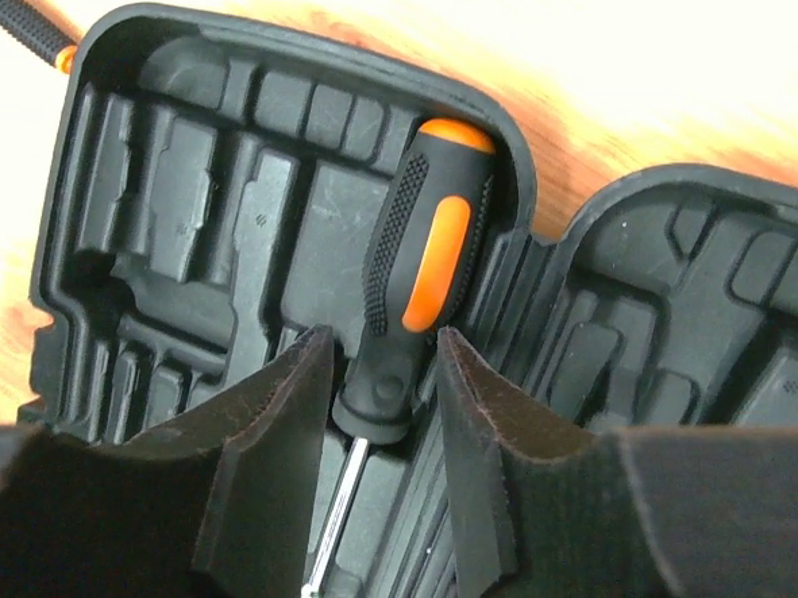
In the camera's view, would moving the gripper a little to the right bring it sideways nearer to the orange-black handle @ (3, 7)? Answer in JSON. -> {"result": "no"}
In the camera image, if the gripper moves a little to the left, is it moving away from or toward the orange-black handle? Answer in JSON. -> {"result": "toward"}
Is the case @ (228, 146) closer to the left or right edge of the photo? Answer in JSON. -> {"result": "left"}
Suppose the picture is shown in a mirror. Does the case @ (228, 146) then appear on the left? Answer in JSON. -> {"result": "no"}
